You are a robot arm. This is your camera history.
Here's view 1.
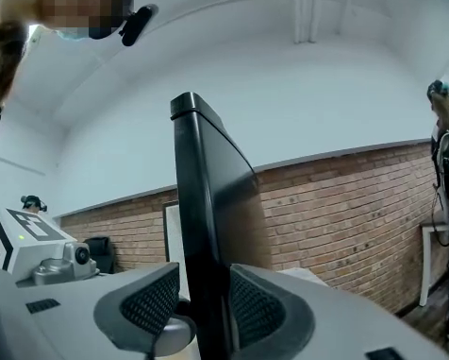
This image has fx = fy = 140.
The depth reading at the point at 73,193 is 119.7 cm.
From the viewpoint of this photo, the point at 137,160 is 109.7 cm away.
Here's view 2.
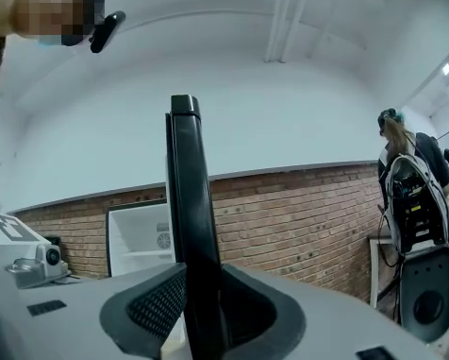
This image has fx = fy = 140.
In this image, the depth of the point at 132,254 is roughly 58.6 cm.
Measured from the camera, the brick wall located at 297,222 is 99.8 cm away.
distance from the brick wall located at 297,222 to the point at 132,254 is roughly 110.8 cm
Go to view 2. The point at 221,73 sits 128.9 cm from the camera.
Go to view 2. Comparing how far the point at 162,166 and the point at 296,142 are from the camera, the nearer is the point at 162,166.
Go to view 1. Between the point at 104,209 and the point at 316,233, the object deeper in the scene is the point at 104,209.
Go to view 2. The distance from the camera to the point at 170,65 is 131.9 cm.
